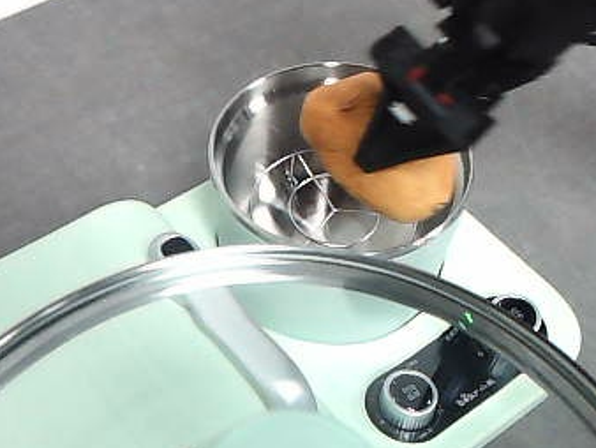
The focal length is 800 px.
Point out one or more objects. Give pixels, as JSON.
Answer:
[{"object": "lid", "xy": [270, 397]}]

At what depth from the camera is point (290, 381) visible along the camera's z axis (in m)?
0.401

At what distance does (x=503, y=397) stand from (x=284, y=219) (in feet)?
0.556

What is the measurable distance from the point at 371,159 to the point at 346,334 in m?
0.114

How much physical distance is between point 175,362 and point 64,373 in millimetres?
61

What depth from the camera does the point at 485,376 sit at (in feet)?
1.577

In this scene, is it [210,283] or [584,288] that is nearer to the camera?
[210,283]

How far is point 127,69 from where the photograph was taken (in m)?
0.722

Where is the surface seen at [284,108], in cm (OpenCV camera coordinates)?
(-0.8, -7.3, 51.2)

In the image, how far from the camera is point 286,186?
0.500 metres

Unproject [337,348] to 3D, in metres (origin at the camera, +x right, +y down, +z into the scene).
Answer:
(0.025, 0.077, 0.492)

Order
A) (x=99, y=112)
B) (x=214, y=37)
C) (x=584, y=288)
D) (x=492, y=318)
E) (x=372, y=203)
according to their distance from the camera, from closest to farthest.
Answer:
(x=492, y=318) < (x=372, y=203) < (x=584, y=288) < (x=99, y=112) < (x=214, y=37)

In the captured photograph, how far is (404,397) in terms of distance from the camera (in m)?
0.455

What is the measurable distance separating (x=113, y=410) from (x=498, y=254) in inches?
10.82

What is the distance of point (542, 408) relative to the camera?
0.534 m

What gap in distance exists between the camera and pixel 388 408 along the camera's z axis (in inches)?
17.74

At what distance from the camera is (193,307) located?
43.5 cm

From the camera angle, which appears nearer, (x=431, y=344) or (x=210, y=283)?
(x=210, y=283)
